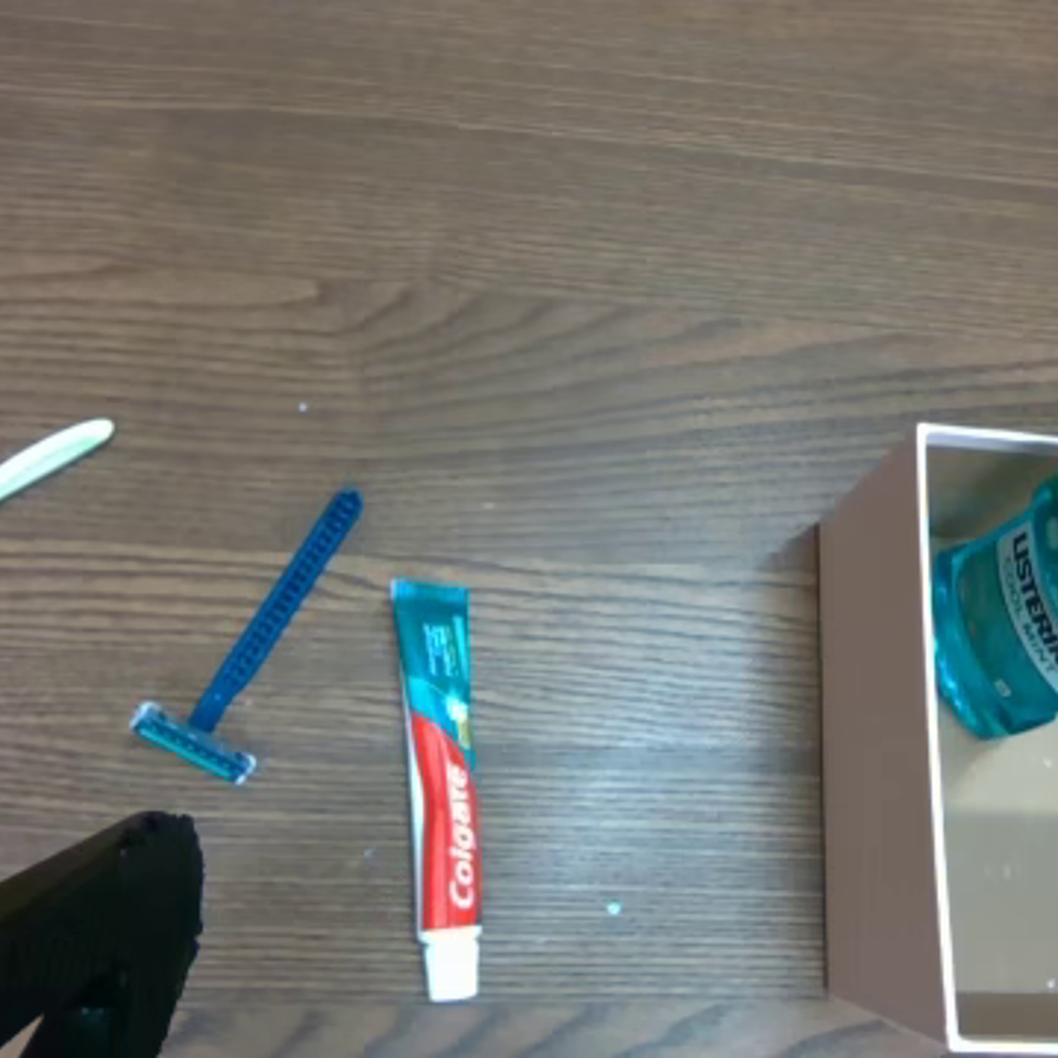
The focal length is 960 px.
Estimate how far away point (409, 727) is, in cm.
34.0
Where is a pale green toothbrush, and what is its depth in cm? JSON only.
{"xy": [63, 451], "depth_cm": 36.3}
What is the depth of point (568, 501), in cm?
39.3
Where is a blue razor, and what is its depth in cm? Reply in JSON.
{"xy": [186, 736], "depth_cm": 33.5}
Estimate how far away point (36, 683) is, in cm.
34.0
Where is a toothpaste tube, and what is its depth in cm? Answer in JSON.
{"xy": [427, 603], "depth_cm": 35.6}
